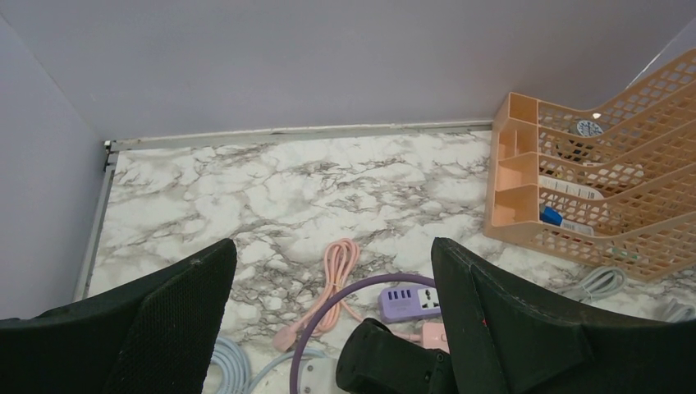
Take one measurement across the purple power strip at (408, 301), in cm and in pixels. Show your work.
True size ≈ 5.3 cm
Opposite edges: (406, 285), (411, 319)
Size in pixels = √((411 − 406)² + (319 − 285)²) = 34 px
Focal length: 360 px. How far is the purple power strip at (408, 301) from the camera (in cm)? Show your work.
Distance = focal length × true size ÷ size in pixels = 360 × 5.3 ÷ 34 = 56.1 cm
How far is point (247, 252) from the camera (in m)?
0.621
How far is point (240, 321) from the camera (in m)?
0.561
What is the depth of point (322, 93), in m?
0.711
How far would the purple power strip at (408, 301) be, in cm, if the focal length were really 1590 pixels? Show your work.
Distance = focal length × true size ÷ size in pixels = 1590 × 5.3 ÷ 34 = 247.9 cm
